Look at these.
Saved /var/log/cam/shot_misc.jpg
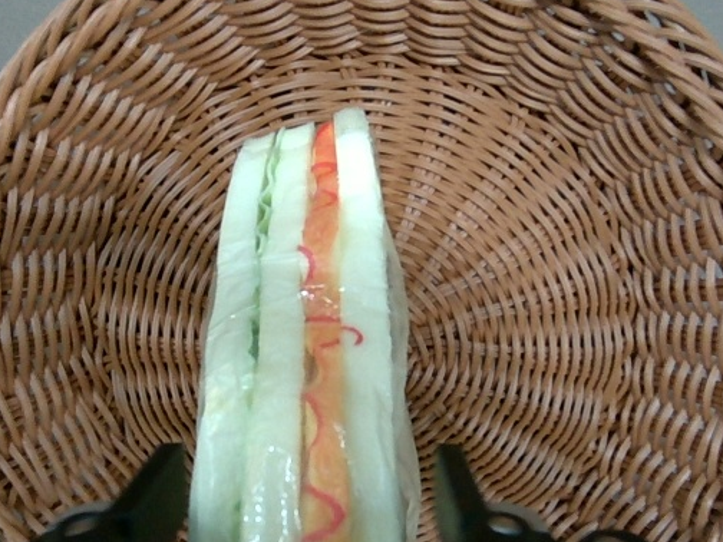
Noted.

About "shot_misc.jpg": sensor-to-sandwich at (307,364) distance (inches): 5.4
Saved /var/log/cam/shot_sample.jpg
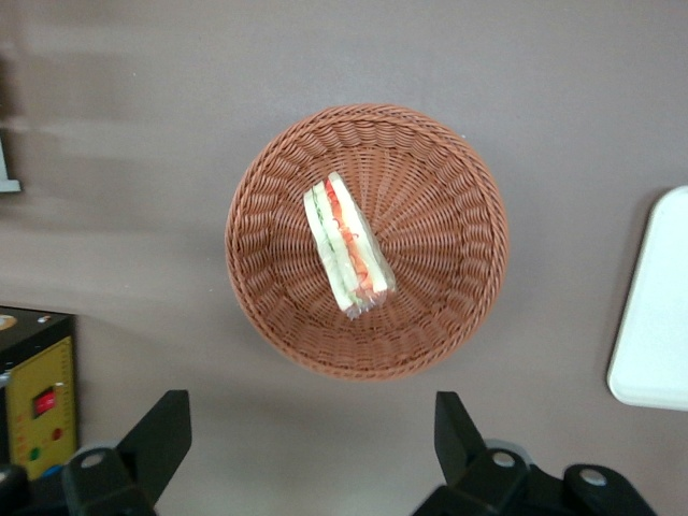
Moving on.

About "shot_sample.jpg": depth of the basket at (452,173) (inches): 17.1
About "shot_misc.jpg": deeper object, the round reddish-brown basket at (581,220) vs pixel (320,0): round reddish-brown basket at (581,220)
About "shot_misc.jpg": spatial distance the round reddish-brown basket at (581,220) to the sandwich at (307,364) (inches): 5.1
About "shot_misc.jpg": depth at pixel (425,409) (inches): 9.0
